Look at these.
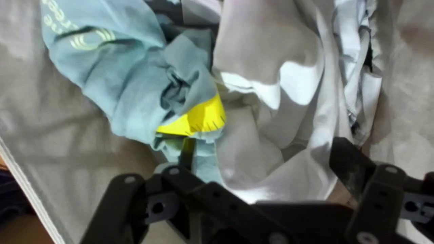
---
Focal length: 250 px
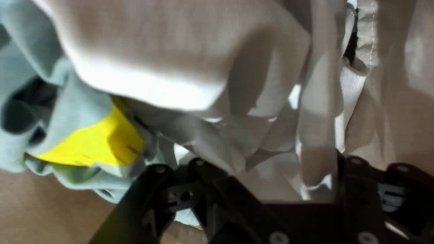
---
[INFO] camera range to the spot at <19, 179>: 18.8 cm
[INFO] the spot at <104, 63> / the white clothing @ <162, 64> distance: 1.9 cm
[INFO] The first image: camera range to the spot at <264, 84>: 14.8 cm
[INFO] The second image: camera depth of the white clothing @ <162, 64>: 8.7 cm
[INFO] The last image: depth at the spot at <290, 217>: 8.8 cm
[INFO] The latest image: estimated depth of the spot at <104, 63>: 8.0 cm
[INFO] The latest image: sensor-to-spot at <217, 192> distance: 9.2 cm
